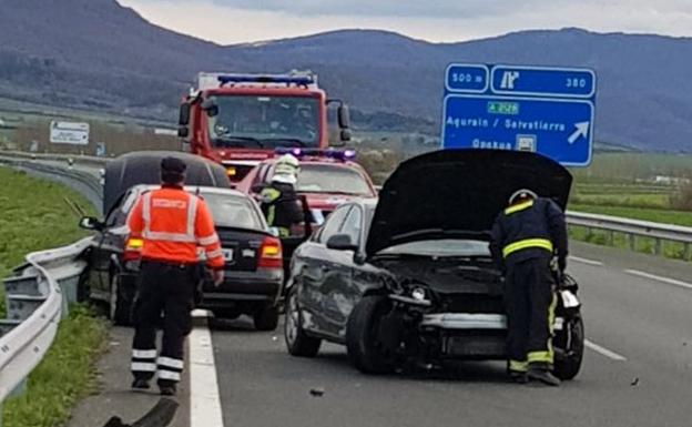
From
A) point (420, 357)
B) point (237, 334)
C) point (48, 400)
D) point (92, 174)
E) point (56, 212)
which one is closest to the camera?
point (48, 400)

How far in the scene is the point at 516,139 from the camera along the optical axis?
3350 centimetres

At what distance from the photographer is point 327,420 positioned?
12141mm

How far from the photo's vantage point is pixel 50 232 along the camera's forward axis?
34.6 m

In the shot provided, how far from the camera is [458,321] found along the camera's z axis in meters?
14.4

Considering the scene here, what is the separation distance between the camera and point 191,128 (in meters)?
31.2

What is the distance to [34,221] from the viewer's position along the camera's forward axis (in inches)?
1583

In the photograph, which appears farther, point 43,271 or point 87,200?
point 87,200

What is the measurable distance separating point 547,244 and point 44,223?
83.8 ft

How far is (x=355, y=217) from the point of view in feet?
53.3

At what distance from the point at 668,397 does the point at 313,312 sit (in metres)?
3.48

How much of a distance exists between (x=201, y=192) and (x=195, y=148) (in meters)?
11.8

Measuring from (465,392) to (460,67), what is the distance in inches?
812

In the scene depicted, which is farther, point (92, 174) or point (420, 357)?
point (92, 174)

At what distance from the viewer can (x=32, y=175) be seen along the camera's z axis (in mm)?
65375

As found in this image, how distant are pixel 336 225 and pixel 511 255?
7.76ft

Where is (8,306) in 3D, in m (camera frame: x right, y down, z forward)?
(-2.79, 0.77, 15.42)

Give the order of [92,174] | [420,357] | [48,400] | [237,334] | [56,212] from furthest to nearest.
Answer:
[92,174] → [56,212] → [237,334] → [420,357] → [48,400]

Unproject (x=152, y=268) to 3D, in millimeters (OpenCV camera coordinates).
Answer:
(-1367, 392, 13188)

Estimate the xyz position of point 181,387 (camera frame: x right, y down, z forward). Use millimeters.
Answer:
(-1186, 1254, 13445)

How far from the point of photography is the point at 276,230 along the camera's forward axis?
20.9 meters

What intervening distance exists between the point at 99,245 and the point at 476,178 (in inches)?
194

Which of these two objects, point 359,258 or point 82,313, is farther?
point 82,313
